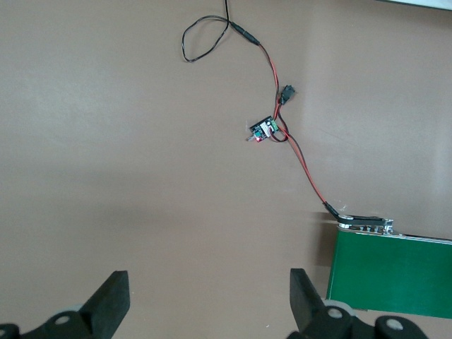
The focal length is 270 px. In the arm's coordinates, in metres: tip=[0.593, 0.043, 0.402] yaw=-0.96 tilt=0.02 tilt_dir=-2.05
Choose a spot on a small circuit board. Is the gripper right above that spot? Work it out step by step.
Small circuit board: pixel (263, 131)
Going straight down, the gripper lands at: (222, 182)
Error right in the picture ≈ 0.085 m
Error up in the picture ≈ 0.104 m
Picture right, in the arm's axes = (cos(yaw), sin(yaw)) = (cos(-0.96), sin(-0.96)) = (0.574, -0.819)
Picture up, in the arm's axes = (-sin(yaw), cos(yaw)) = (0.819, 0.574)
Move = error right · picture right + error up · picture up = 0.085 · (0.574, -0.819) + 0.104 · (0.819, 0.574) = (0.134, -0.010) m
Goal = tip + move = (0.593, 0.043) + (0.134, -0.010) = (0.727, 0.033) m
Distance to move = √(0.134² + (-0.010)²) = 0.134 m
Lined up (within 0.02 m)? 0.134 ≥ 0.02, so no
